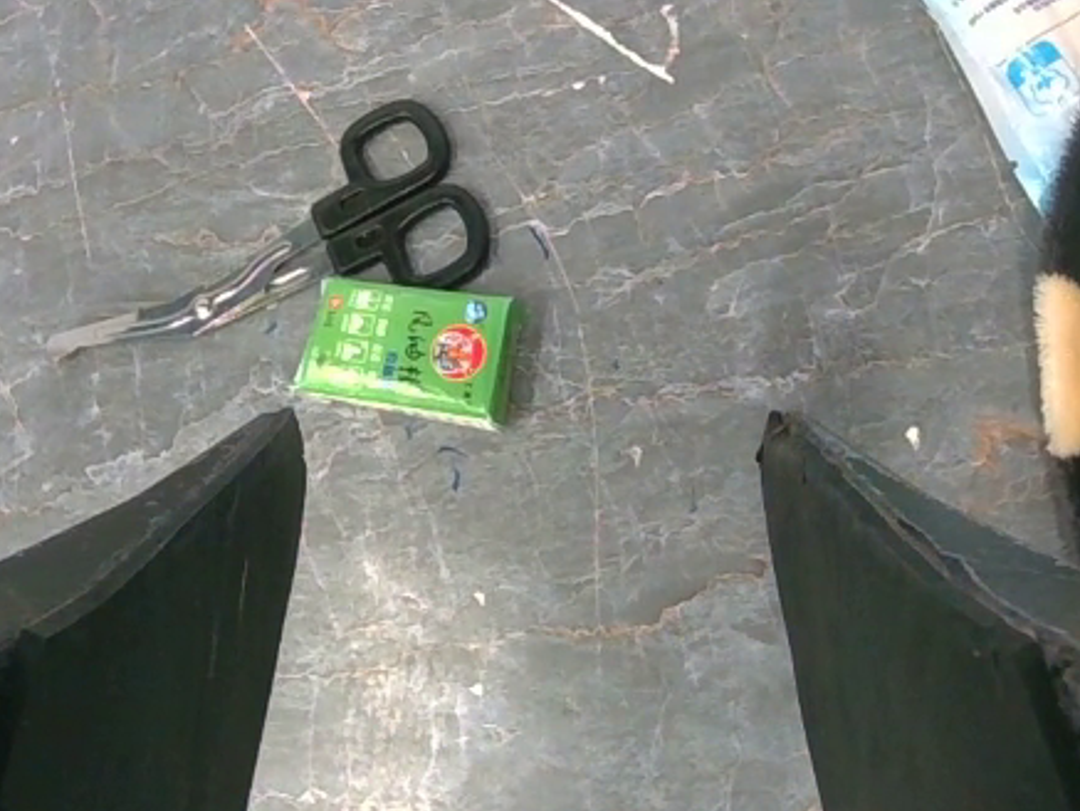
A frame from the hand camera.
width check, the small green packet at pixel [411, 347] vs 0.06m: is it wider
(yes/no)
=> No.
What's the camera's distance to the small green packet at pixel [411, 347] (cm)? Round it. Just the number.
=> 29
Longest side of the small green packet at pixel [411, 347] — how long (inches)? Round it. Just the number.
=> 2
